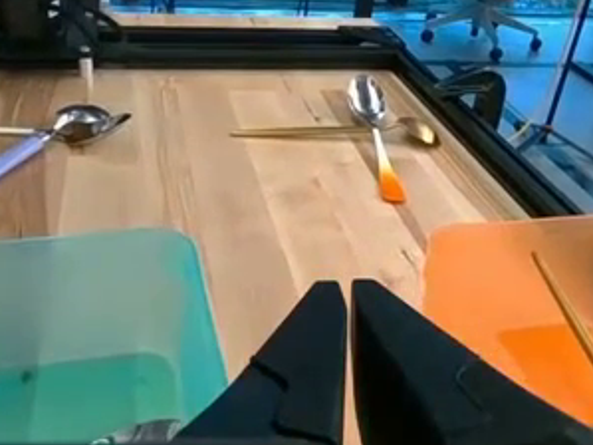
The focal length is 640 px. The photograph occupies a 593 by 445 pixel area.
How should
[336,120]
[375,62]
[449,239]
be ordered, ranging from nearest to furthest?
[449,239] → [336,120] → [375,62]

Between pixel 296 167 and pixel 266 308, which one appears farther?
pixel 296 167

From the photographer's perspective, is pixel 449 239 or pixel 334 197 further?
pixel 334 197

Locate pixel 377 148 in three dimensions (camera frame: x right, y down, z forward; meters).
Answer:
(0.065, -0.060, 0.518)

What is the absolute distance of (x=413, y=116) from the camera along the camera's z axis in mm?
590

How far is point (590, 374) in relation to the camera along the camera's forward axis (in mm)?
332

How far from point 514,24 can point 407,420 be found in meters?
3.753

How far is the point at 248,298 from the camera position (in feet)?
1.188

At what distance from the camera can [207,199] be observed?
442 millimetres

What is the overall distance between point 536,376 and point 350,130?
281 millimetres

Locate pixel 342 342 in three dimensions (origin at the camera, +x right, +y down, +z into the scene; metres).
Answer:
(0.006, 0.015, 0.080)

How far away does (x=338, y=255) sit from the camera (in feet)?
1.326

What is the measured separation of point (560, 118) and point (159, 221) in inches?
109.64

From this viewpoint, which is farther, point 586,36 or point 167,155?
point 586,36

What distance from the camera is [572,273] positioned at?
33.8 cm

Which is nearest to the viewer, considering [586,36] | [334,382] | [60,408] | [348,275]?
[334,382]

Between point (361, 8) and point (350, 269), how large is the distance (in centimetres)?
244.2

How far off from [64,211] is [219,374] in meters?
0.225

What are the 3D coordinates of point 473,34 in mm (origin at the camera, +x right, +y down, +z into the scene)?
(981, -1044, 3556)

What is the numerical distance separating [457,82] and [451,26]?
328.4 centimetres

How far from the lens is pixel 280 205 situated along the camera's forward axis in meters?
0.444

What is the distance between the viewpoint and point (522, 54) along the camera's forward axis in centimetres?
347.2

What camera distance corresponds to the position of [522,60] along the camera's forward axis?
340.8 centimetres
